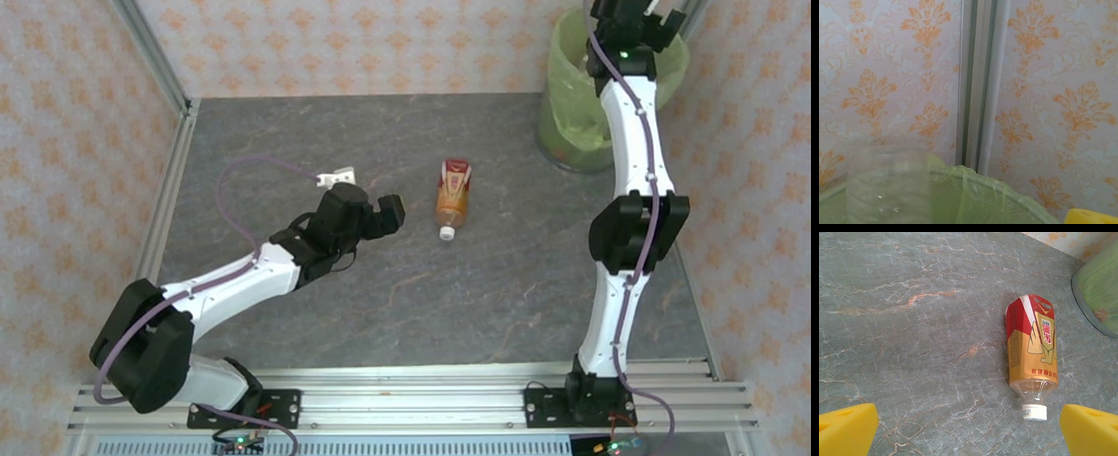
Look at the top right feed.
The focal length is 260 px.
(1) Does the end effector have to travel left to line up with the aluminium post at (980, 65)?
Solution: No
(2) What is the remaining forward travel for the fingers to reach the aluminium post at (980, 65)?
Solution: Something like 226 mm.
